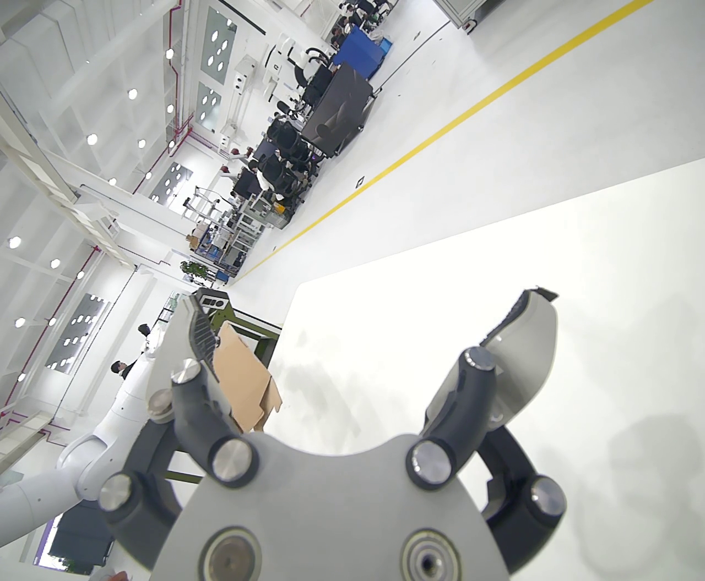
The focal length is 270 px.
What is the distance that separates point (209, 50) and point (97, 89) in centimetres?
216.7

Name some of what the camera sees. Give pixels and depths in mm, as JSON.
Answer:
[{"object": "carton", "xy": [243, 373], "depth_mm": 416}]

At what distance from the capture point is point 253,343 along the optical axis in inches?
51.58

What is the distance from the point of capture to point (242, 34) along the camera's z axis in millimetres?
4353

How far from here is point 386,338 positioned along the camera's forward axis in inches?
17.55

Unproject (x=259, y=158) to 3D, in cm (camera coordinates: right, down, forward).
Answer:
(-105.3, -133.5, 298.1)

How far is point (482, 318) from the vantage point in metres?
0.317

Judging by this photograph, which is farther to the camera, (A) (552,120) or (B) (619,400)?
(A) (552,120)

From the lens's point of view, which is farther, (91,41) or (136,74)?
(136,74)

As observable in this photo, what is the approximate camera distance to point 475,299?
1.105ft

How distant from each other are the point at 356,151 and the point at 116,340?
5.325 meters

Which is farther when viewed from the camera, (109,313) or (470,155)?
(109,313)

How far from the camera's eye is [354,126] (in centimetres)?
273.0

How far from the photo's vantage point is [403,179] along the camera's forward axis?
72.14 inches

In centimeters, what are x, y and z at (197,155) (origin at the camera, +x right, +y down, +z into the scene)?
(-312.2, -242.7, 519.0)

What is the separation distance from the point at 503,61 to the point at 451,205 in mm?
1054

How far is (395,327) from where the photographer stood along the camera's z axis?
44.0cm

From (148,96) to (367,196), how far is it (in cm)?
507.6
